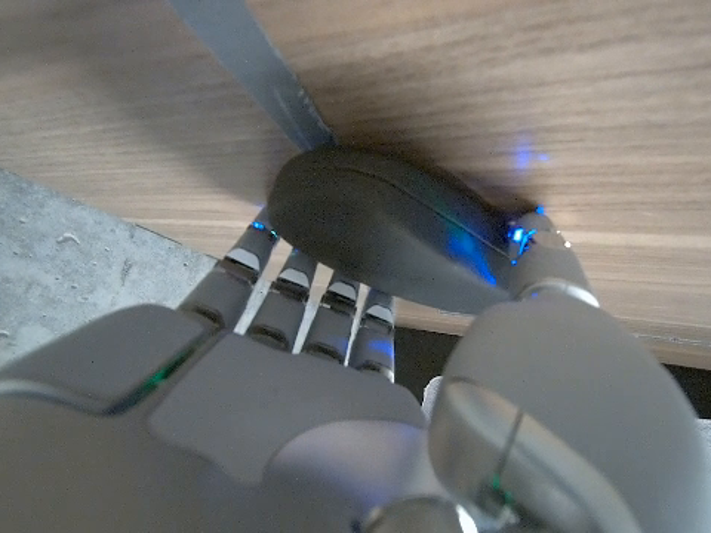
Estimate the distance from the camera to pixel column 30, row 285.
Answer: roughly 0.232 metres
Depth order question: does pixel column 9, row 216 come after pixel column 332, row 49 going away from the camera?
Answer: yes
Work out how far pixel column 308, row 36 is from the camera's viewpoint.
Answer: roughly 0.081 metres
Camera-to-pixel column 622, row 94 range?
Answer: roughly 0.075 metres
Can you see whether pixel column 105, row 187 or pixel column 338, row 104 is farther from the camera?
Answer: pixel column 105, row 187
Based on this photo, what's the distance between pixel column 308, row 36 and pixel column 338, row 104?
Answer: roughly 0.021 metres
